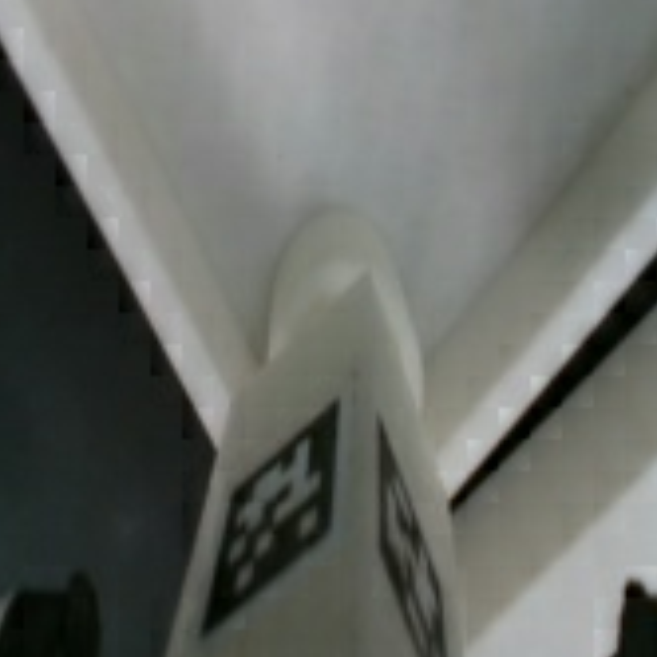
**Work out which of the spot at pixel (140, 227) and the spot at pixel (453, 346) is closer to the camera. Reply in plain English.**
The spot at pixel (140, 227), by the look of it.

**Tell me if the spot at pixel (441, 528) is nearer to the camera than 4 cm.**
No

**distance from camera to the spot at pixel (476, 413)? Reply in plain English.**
Close to 13.7 cm.

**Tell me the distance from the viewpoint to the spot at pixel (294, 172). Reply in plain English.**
14.8 cm from the camera.

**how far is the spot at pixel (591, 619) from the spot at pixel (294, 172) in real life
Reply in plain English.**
About 8.9 cm.

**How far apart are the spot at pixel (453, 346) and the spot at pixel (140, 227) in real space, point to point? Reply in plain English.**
Just about 7.7 cm.

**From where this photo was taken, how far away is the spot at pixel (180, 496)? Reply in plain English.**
It's about 16.4 cm away.

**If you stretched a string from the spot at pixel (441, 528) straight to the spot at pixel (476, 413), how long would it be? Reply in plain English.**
I get 3.4 cm.

